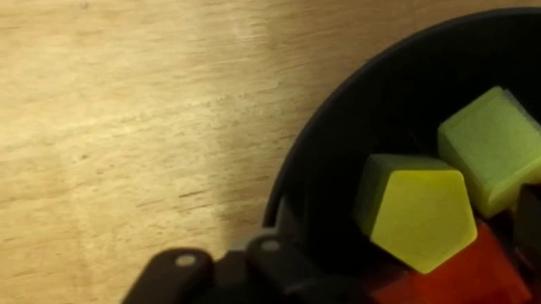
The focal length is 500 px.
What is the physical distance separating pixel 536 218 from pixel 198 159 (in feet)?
0.448

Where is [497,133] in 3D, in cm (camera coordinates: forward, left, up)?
(16.6, -7.8, 0.7)

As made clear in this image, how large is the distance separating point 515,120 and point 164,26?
14.7 cm

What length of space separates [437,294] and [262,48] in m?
0.123

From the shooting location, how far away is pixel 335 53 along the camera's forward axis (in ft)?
0.710

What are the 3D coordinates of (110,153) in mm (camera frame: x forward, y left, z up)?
(224, 67, -1)

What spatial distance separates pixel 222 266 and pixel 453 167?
9.6 centimetres

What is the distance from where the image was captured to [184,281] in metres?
0.106

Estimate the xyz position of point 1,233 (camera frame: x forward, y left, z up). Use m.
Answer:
(0.228, 0.113, -0.035)

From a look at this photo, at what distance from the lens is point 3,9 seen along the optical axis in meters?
0.227

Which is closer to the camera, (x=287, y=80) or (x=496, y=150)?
(x=496, y=150)

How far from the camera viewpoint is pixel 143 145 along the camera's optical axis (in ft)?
0.732

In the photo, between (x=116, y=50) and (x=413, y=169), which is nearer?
(x=413, y=169)

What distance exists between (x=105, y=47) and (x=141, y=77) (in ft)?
0.063

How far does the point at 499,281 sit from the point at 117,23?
7.21 inches

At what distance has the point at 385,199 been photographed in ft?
0.532

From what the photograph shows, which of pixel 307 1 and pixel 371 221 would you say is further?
pixel 307 1

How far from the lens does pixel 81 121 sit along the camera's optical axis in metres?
0.225

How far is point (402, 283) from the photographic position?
170 millimetres

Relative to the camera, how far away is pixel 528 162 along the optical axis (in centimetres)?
16.0

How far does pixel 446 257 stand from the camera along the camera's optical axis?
167 mm
